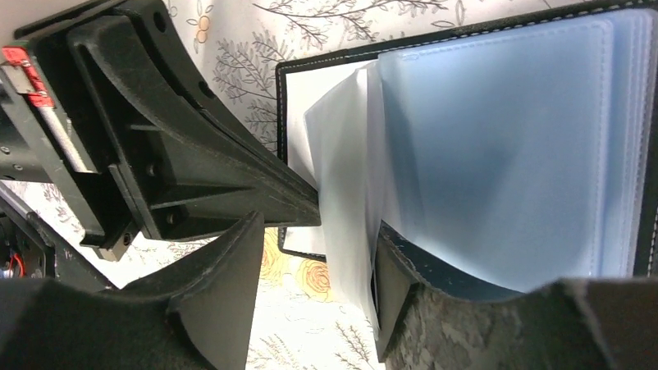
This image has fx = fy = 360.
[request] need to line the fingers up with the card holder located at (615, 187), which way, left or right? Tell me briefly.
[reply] The card holder located at (615, 187)? right.
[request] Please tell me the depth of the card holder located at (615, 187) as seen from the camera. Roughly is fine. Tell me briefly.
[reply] Around 116 millimeters.
